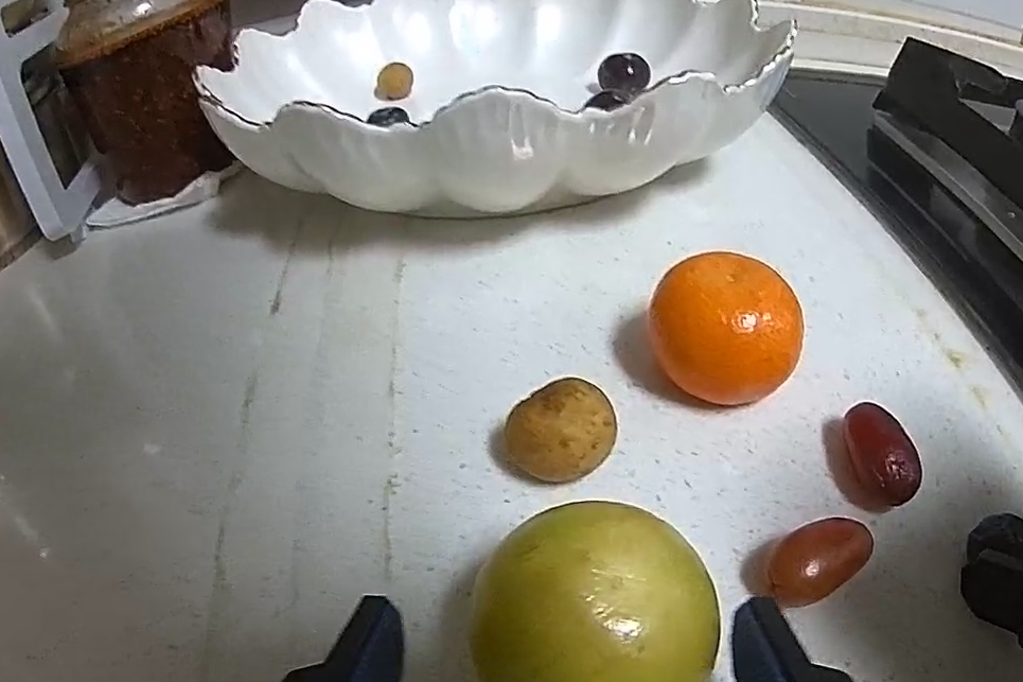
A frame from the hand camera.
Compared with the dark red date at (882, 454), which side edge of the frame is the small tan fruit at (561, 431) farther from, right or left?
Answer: right
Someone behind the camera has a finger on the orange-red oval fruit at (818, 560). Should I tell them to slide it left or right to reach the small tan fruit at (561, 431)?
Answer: left
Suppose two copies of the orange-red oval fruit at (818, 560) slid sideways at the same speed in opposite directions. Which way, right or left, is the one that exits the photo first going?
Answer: right
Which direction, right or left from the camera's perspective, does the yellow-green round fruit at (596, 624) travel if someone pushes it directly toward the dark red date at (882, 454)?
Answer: right
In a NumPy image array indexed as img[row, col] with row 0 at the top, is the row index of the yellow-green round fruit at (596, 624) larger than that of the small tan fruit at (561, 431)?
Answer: yes
